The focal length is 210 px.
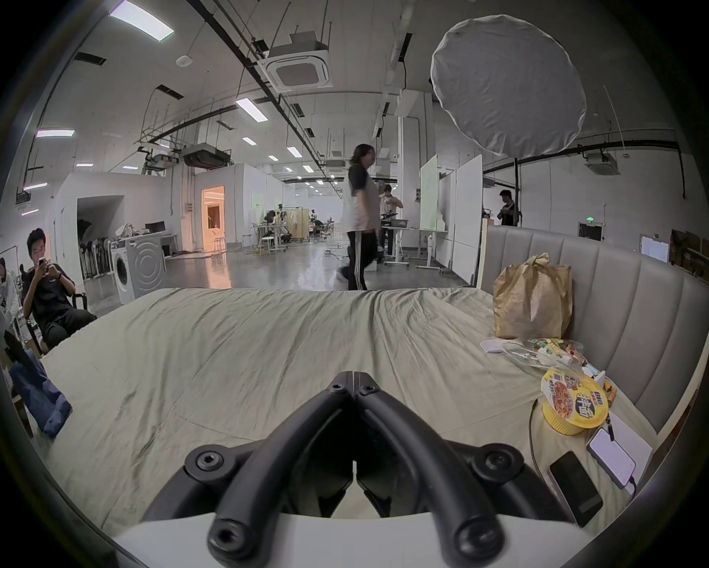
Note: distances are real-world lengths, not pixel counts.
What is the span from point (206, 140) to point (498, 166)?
35.750ft

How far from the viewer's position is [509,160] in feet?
18.18

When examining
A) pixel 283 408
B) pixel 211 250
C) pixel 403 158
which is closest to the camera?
pixel 283 408

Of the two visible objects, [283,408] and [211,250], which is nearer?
[283,408]

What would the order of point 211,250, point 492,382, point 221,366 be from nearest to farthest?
point 492,382 < point 221,366 < point 211,250

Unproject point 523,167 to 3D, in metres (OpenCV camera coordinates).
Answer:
(6.452, -4.478, 5.463)

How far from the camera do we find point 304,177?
680.6 centimetres

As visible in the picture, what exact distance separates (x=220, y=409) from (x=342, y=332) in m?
0.40

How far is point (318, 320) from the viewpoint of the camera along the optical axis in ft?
2.28

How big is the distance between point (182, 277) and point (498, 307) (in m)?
4.76

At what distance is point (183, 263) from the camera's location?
14.754 ft

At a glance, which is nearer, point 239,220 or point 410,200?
point 410,200

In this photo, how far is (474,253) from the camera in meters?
2.43

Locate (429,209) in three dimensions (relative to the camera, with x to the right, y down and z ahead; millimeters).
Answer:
(1440, -1435, 3716)

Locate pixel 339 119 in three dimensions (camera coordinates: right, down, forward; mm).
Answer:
(-512, -5553, 5639)

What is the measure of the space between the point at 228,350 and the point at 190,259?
21.155 ft

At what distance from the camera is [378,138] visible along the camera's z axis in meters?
5.99

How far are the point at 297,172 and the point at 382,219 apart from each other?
4910mm

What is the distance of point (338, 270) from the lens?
12.307 ft

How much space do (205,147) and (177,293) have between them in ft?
21.21

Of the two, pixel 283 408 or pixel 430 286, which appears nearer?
pixel 283 408

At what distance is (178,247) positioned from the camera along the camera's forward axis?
5.42 metres

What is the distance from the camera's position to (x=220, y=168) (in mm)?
5610
